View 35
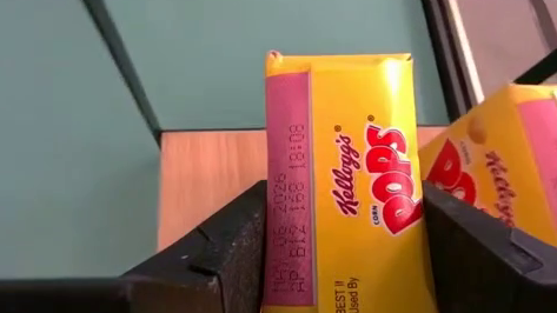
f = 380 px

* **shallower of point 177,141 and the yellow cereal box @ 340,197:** the yellow cereal box @ 340,197
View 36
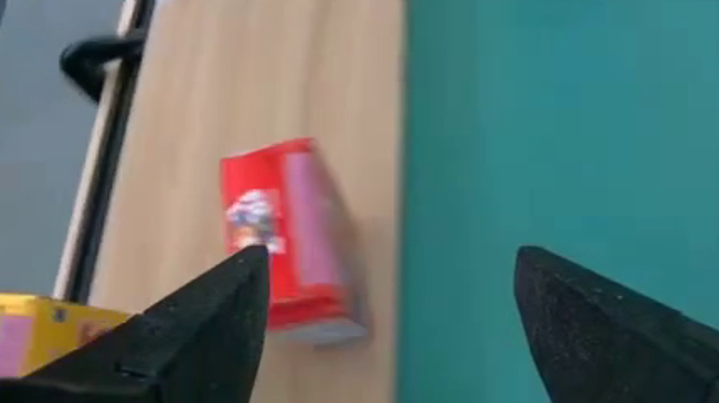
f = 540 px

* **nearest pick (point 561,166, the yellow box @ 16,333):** the yellow box @ 16,333
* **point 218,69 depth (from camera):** 39 cm
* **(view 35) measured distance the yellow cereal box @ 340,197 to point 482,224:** 3 cm
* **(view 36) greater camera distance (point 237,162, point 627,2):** point 627,2
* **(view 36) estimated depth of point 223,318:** 8 cm
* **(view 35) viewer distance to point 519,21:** 141 cm
